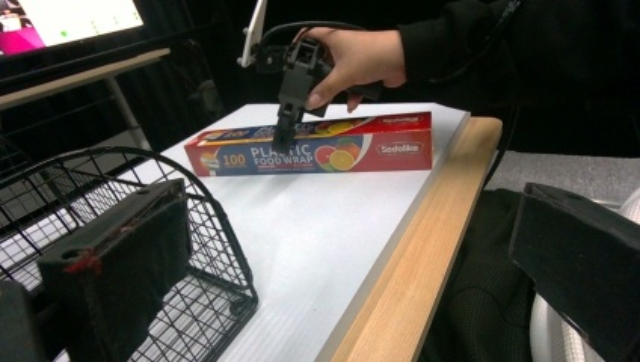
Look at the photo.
**Planning a pinch grasp on the box near column 381, row 142: how wide is it (mm)?**
Just about 66 mm.

**Give me the range from the camera to the box near column 381, row 142. Answer in mm.**
It's 381 mm away.

